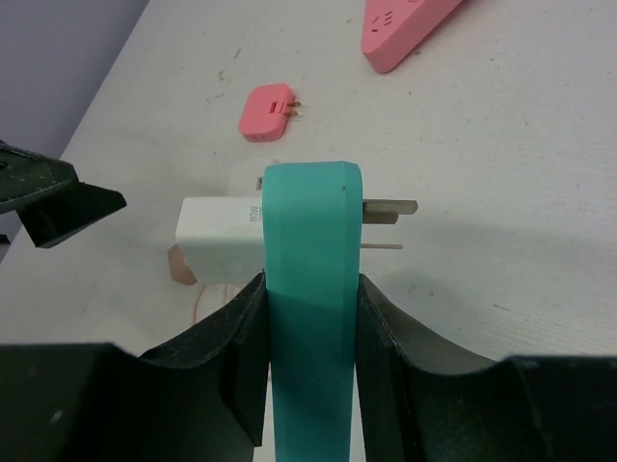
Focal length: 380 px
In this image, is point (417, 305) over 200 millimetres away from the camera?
yep
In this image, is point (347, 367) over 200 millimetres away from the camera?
nope
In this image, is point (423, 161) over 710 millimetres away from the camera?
nope
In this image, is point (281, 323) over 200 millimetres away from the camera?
nope
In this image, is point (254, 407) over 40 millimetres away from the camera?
yep
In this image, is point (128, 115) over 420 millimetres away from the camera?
yep
